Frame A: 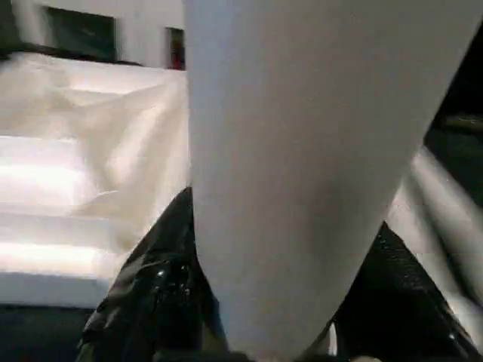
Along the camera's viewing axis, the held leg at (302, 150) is 47mm out.
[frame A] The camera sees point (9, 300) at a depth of 225mm.
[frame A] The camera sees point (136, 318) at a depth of 56mm.
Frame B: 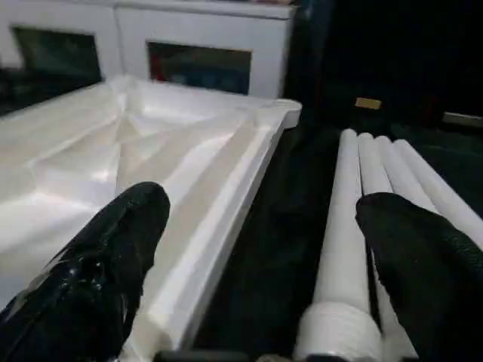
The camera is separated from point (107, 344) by 69mm.
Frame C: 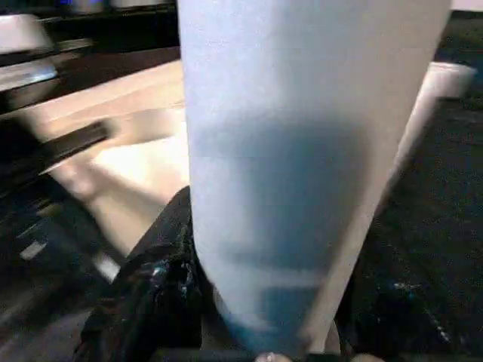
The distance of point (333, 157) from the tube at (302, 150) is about 5mm.
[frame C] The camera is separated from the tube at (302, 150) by 47mm.
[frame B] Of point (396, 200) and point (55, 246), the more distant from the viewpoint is point (55, 246).
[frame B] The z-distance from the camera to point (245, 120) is 490mm.
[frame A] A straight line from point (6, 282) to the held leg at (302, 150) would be 261mm long.
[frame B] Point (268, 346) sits 212mm from the camera.
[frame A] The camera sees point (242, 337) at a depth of 75mm.
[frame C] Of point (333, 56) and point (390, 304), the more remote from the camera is point (390, 304).
